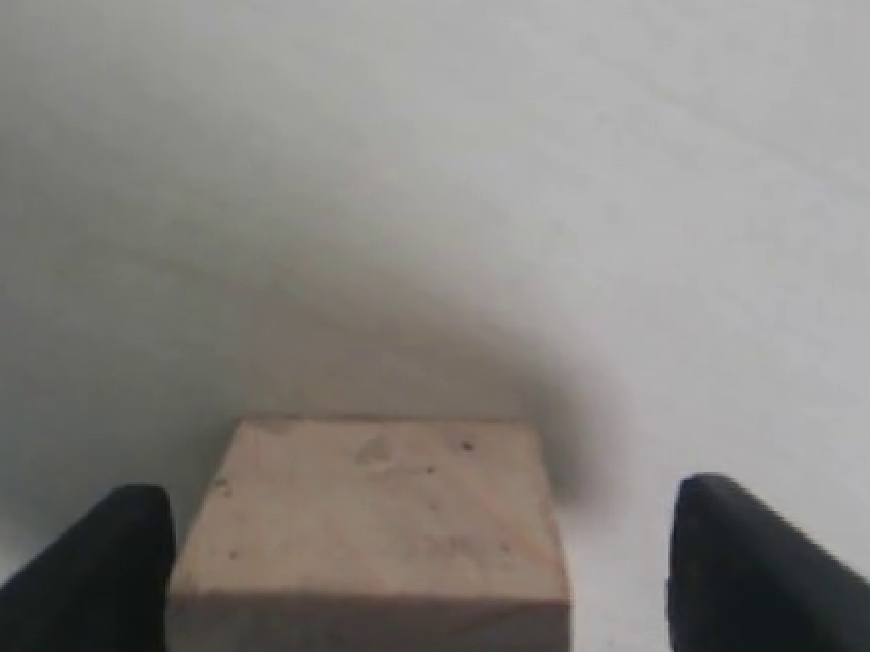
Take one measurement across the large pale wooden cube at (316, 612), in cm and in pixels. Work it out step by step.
Real span: about 3.7 cm
Endpoints: (170, 612), (568, 612)
Span in pixels = 568 - 170 = 398 px
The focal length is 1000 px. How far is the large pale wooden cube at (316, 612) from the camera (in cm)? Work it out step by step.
Distance = focal length * real span / span in pixels = 1000 * 3.7 / 398 = 9.3 cm
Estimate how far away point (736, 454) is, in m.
0.133
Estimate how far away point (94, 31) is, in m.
0.122
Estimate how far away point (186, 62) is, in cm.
12.3
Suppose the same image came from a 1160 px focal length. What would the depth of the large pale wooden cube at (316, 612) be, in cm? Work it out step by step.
Distance = focal length * real span / span in pixels = 1160 * 3.7 / 398 = 10.8 cm
